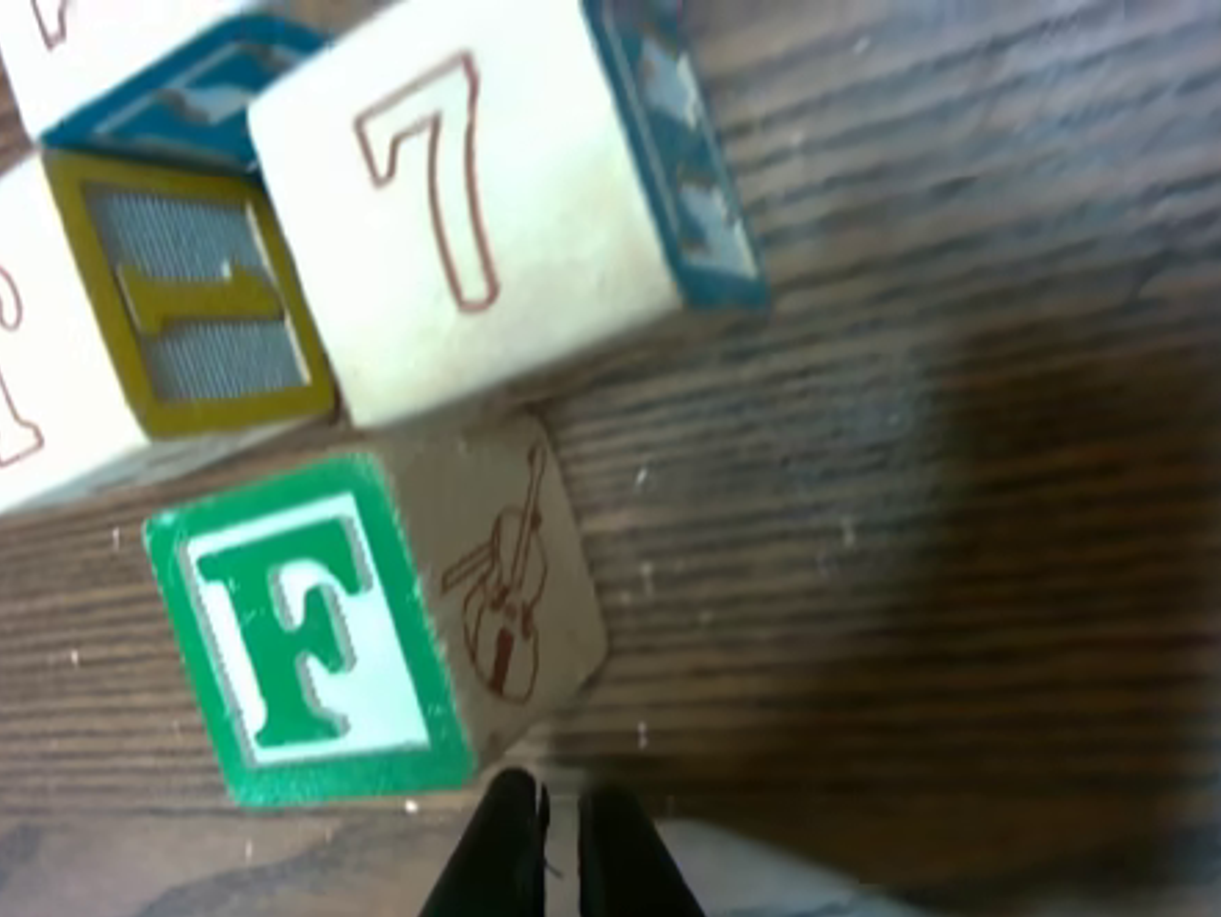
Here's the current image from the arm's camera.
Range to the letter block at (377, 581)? about 7.6 centimeters
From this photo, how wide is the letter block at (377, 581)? about 4.1 centimeters
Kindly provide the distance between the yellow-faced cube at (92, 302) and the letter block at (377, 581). about 3.9 centimeters
